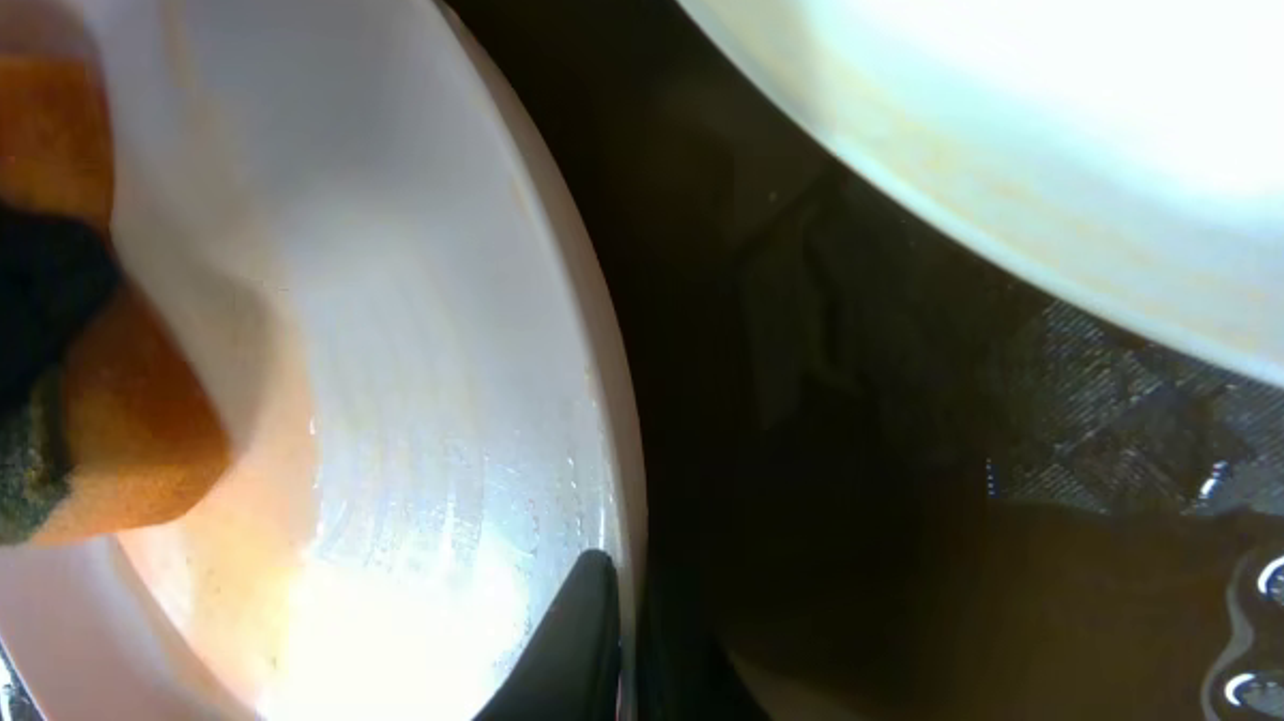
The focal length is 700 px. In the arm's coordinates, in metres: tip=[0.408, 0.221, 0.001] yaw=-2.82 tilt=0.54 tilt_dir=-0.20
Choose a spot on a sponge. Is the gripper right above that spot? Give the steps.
Sponge: pixel (86, 439)
Where the gripper would land: (648, 563)
Offset right in the picture ≈ -0.100 m
Offset up in the picture ≈ 0.010 m
Picture right, in the arm's axes = (cos(yaw), sin(yaw)) = (cos(-2.82), sin(-2.82)) = (-0.949, -0.316)
Picture up, in the arm's axes = (-sin(yaw), cos(yaw)) = (0.316, -0.949)
Move = offset right * picture right + offset up * picture up = -0.100 * (-0.949, -0.316) + 0.010 * (0.316, -0.949) = (0.098, 0.022) m
Target = tip + move = (0.408, 0.221) + (0.098, 0.022) = (0.506, 0.243) m
Distance to move = sqrt(0.098^2 + 0.022^2) = 0.100 m
Lined up (within 0.02 m)? 0.100 >= 0.02, so no
